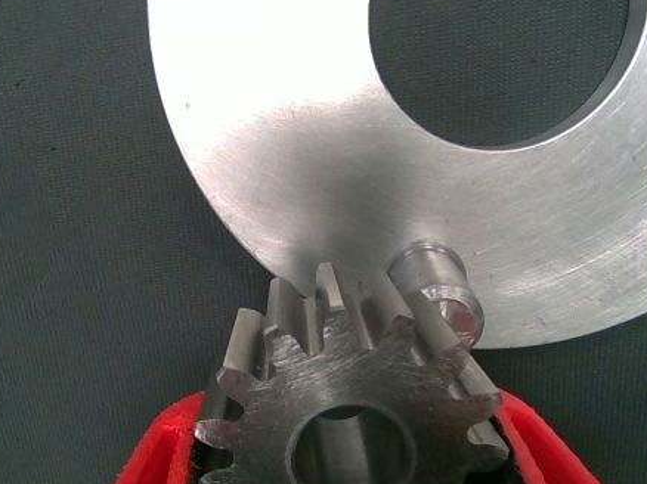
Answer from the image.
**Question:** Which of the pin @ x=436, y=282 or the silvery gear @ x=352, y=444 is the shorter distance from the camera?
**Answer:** The silvery gear

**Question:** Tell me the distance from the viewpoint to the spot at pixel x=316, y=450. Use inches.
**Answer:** Approximately 3.2 in

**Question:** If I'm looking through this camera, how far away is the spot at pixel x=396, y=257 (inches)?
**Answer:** Approximately 4.8 in

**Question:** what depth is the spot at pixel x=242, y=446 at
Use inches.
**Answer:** Approximately 2.8 in

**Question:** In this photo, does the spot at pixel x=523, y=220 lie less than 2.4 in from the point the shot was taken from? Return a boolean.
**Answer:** False

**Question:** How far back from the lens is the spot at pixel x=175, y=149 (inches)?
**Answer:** Approximately 4.8 in

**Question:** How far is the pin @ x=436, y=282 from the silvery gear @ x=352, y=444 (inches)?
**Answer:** Approximately 1.6 in

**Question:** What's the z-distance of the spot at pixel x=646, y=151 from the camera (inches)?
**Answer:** Approximately 4.6 in

